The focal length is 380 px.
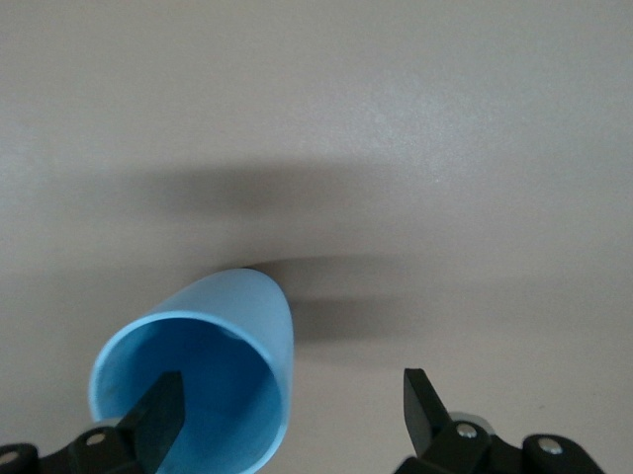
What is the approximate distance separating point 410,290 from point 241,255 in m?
0.113

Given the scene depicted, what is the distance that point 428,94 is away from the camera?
0.744ft

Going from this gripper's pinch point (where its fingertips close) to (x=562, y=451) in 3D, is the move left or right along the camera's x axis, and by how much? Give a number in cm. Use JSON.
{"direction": "right", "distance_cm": 7.0}

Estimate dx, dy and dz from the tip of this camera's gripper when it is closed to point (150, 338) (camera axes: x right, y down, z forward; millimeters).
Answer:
(-71, -11, 22)

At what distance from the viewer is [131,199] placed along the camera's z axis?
0.245 metres

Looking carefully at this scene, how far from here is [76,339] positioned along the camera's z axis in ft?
0.868

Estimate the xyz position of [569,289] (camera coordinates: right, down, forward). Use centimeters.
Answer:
(16.2, 3.3, 24.6)

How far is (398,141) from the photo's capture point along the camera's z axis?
9.15 inches

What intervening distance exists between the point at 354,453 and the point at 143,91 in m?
0.282

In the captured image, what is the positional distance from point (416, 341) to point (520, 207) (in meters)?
0.108

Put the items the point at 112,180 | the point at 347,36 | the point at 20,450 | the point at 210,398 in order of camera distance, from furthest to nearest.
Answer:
1. the point at 112,180
2. the point at 347,36
3. the point at 210,398
4. the point at 20,450

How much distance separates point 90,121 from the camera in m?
0.236

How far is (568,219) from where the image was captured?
23.8 cm

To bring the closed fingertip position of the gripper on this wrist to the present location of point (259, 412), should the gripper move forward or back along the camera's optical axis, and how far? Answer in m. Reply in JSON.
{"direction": "forward", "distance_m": 0.022}

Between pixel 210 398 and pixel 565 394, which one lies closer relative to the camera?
pixel 210 398

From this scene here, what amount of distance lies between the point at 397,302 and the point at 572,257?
4.51 inches

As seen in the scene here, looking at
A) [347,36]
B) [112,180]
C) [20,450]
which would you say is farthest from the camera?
[112,180]

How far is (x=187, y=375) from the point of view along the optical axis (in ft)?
0.680

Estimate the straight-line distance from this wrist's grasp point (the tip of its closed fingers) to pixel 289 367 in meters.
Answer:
0.005

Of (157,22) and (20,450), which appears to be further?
(157,22)

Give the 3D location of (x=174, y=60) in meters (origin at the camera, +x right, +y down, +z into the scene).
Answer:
(-0.087, -0.107, 0.228)

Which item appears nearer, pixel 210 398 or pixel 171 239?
pixel 210 398

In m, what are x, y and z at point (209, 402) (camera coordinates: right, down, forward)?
(-0.058, 0.086, 0.199)

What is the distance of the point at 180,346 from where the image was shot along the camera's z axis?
213 millimetres

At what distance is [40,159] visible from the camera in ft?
0.793

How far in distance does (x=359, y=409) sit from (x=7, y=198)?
275 millimetres

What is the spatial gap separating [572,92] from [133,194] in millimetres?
276
